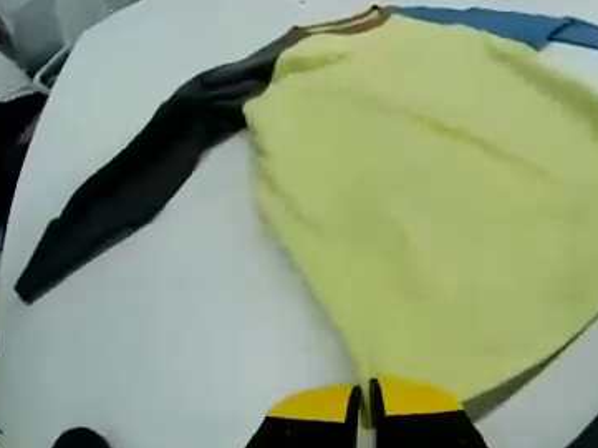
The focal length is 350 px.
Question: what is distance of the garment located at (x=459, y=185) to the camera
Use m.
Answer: ~0.216 m

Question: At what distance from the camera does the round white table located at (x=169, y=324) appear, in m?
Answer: ~0.209 m

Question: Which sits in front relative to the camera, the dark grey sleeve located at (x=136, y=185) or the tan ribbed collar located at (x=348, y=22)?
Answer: the dark grey sleeve

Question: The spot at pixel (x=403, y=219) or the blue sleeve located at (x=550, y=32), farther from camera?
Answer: the blue sleeve located at (x=550, y=32)

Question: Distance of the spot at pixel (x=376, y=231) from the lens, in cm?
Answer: ~20.0 cm

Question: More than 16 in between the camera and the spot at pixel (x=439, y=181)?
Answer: no

